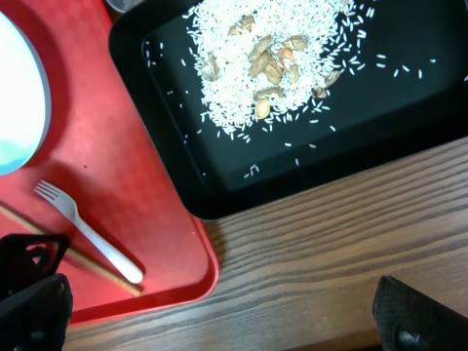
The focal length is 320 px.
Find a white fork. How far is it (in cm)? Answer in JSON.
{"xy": [51, 193], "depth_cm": 36.1}
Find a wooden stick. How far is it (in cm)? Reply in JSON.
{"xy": [102, 271], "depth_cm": 38.1}
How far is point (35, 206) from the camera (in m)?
0.38
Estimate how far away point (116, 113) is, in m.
0.32
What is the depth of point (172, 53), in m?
0.28
